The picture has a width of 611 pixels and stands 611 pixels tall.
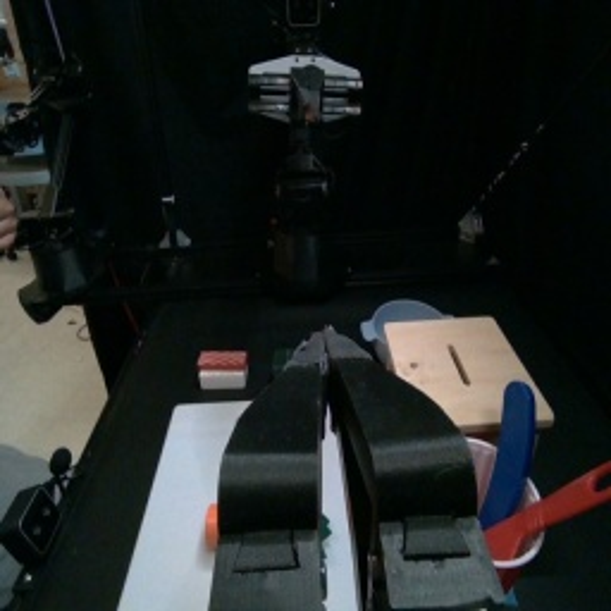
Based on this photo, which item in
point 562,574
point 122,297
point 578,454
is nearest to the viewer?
point 562,574

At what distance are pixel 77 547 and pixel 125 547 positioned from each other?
0.05 metres

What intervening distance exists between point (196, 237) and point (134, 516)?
57.1 cm

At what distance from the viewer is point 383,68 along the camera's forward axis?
0.80m

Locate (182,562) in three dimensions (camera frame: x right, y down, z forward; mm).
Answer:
(-125, 194, 371)

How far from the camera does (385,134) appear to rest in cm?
83.9

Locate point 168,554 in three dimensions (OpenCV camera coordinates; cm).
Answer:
(-14.1, 19.1, 37.7)

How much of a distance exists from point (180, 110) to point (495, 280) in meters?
0.72

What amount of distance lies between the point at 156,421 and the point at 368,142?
0.62 meters

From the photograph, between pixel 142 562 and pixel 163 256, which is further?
pixel 163 256

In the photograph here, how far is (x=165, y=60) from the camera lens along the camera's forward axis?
0.77 metres

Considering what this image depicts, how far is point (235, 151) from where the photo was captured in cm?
83.9

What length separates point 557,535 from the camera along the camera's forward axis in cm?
40.1

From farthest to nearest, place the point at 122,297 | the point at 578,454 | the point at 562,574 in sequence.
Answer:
the point at 122,297
the point at 578,454
the point at 562,574

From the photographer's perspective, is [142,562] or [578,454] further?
[578,454]

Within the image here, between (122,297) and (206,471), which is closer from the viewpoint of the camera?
(206,471)

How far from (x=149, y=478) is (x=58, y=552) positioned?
100 mm

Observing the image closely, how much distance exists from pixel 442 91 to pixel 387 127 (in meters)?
0.13

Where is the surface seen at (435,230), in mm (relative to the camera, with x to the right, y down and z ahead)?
(311, -134, 909)

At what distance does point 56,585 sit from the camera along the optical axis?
35.7cm

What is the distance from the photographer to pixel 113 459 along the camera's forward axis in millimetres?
470

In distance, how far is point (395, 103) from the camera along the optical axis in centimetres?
81.7

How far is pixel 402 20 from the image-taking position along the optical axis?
0.77m
